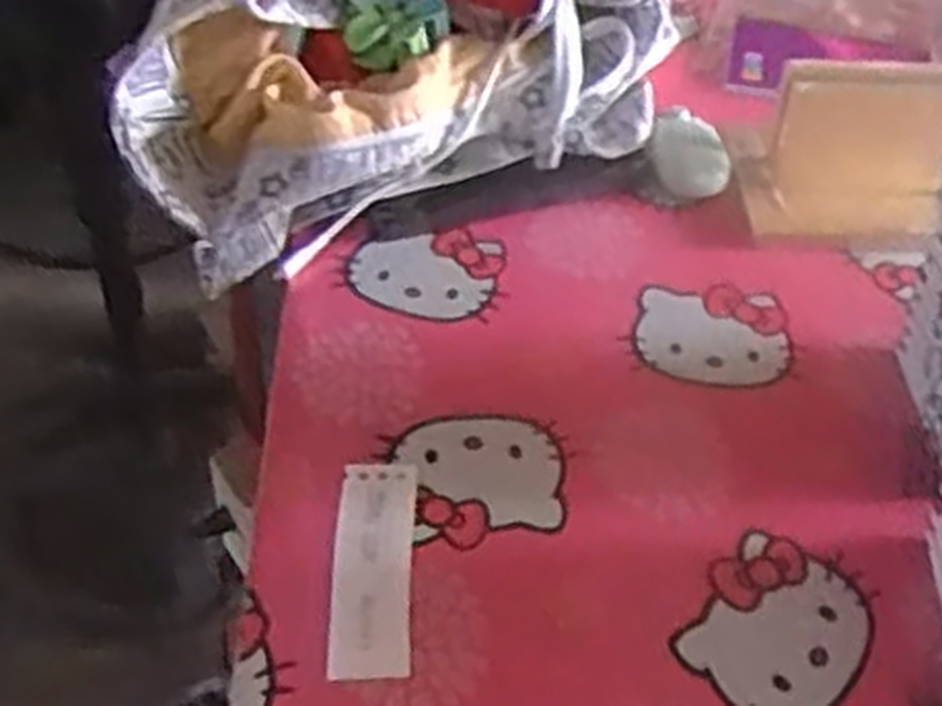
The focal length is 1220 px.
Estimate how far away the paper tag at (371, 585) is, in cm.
50.7
